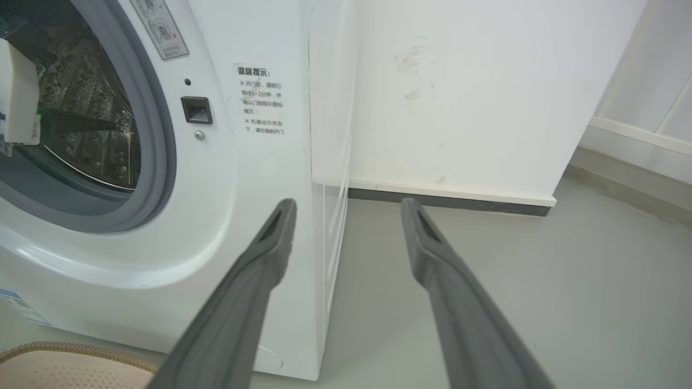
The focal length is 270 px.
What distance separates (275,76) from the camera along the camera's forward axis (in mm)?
180

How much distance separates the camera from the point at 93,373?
0.37 m

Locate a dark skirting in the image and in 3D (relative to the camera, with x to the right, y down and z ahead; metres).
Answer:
(448, 202), at (0.351, 0.037, 0.898)

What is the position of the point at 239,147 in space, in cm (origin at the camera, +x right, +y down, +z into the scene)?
(-8.3, -3.5, 21.1)

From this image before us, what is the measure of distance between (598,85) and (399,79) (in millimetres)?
513

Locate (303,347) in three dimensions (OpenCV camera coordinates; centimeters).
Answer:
(-5.9, 22.8, 38.5)

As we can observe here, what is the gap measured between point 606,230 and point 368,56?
0.94 m

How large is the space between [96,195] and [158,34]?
0.998 ft

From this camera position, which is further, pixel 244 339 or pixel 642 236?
pixel 642 236

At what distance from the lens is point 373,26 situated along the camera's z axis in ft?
2.19

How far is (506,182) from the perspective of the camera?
0.84 m

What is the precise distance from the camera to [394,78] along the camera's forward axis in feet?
2.38

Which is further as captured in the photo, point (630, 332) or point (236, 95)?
point (630, 332)

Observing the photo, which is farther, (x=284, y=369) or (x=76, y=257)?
(x=284, y=369)

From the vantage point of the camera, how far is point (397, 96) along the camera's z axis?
749 millimetres

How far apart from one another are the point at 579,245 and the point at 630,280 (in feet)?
0.47

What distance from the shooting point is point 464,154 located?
80.8 centimetres

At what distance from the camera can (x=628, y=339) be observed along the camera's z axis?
544 millimetres
